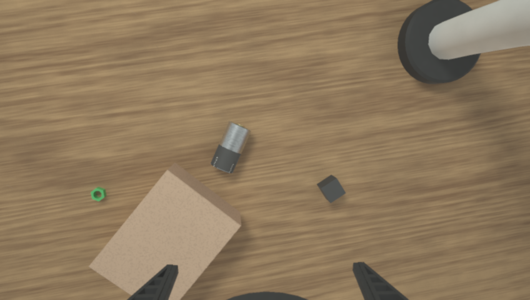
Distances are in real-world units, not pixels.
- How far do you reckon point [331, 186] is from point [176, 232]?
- about 16.9cm
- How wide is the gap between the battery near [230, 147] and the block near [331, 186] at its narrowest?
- about 9.5cm
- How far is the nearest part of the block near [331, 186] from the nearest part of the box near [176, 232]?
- about 9.3cm
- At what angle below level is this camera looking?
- about 81 degrees
